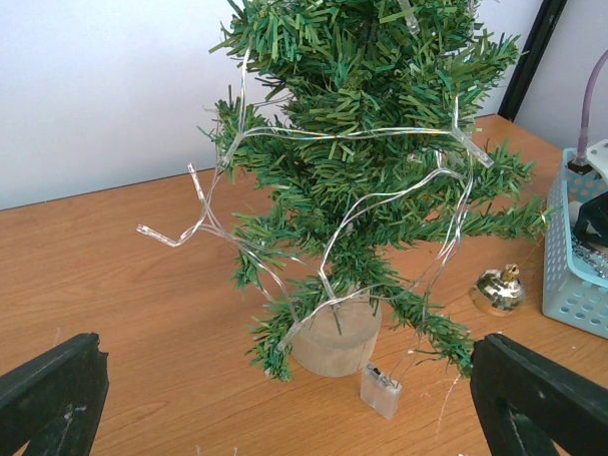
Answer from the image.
**With respect to the gripper's fingertips, which is farther: the light blue basket @ x=575, y=293 or the tree?**
the light blue basket

**Which way in the frame, right or left, does the small metallic bell need to be nudged to align with the gripper?**
left

**In this photo, which way must the tree travel vertically to reach the small metallic bell: up or down?**
down

